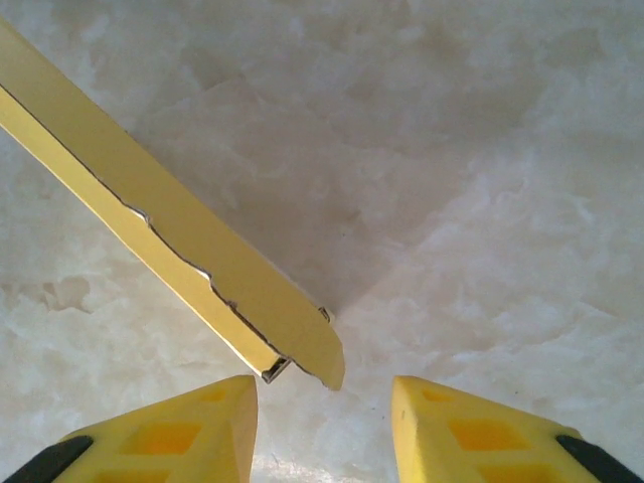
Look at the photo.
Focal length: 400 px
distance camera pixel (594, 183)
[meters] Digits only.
0.246

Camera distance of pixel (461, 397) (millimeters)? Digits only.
77

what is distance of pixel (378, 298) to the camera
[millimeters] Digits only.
262

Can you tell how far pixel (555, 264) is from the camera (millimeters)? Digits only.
247

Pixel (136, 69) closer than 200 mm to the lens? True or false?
False.

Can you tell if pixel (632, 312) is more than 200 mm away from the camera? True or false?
True.

